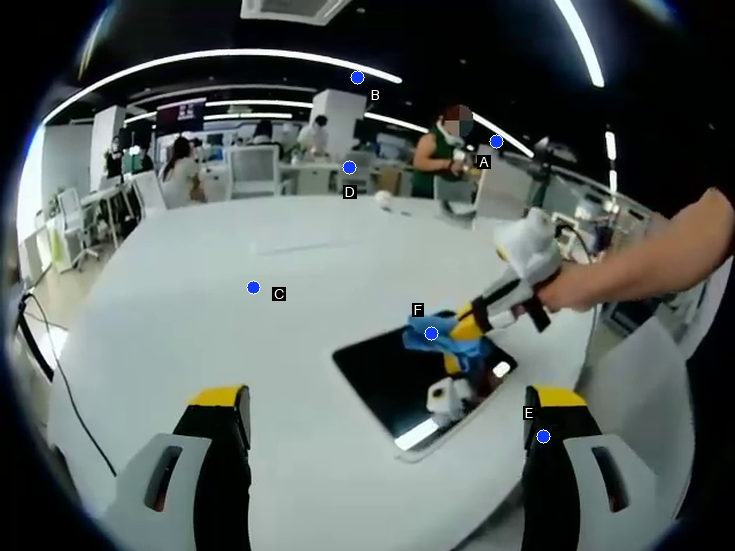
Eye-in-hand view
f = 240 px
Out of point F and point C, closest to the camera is point F.
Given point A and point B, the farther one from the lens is point A.
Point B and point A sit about 143 in from each other.
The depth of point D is 113 in.
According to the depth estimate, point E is 2 in from the camera.
